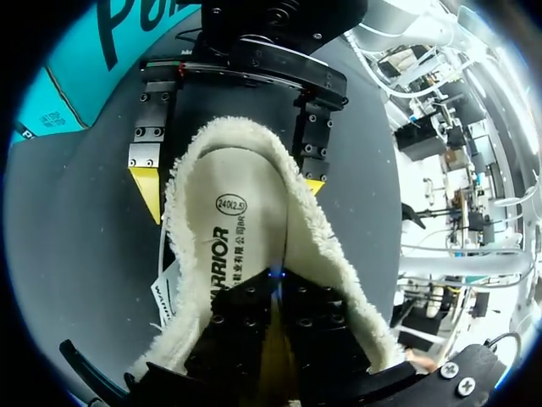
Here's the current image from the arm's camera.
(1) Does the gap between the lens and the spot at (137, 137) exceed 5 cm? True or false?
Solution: true
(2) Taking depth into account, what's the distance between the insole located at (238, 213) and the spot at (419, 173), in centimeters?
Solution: 293.1 cm
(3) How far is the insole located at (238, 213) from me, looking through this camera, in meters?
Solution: 0.095 m.
